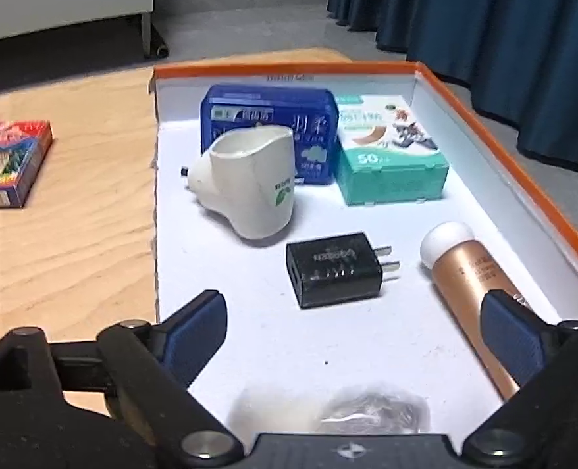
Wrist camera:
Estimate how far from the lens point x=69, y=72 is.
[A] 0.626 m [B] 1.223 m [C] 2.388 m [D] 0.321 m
[B]

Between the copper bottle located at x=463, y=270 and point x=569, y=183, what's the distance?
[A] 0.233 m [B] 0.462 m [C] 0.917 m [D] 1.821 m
[C]

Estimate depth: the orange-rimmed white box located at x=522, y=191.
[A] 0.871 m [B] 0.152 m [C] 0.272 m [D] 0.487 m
[C]

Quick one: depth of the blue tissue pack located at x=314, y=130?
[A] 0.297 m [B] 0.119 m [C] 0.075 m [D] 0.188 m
[A]

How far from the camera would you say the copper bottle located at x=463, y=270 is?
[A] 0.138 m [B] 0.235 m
[B]

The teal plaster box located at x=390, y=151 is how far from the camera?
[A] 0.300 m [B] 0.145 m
[A]

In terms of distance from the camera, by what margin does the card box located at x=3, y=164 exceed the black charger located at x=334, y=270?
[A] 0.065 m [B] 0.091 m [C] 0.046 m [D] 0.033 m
[C]

